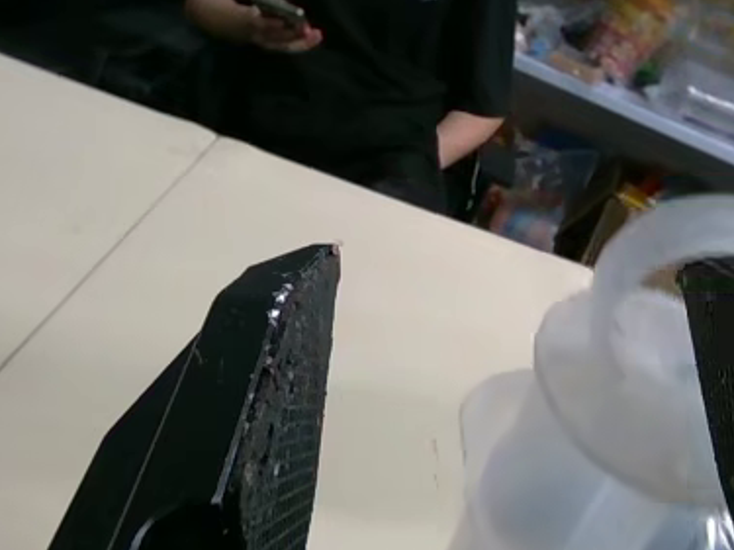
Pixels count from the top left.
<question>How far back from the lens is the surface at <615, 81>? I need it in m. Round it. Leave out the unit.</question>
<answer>1.6</answer>
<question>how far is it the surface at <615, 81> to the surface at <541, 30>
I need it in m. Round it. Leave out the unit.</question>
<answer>0.2</answer>
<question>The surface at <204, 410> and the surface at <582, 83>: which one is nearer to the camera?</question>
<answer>surface at <204, 410></answer>
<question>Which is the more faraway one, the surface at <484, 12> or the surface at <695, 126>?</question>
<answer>surface at <695, 126></answer>
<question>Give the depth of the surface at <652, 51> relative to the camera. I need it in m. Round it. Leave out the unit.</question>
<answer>1.6</answer>
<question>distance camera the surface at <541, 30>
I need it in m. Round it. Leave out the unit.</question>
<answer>1.6</answer>
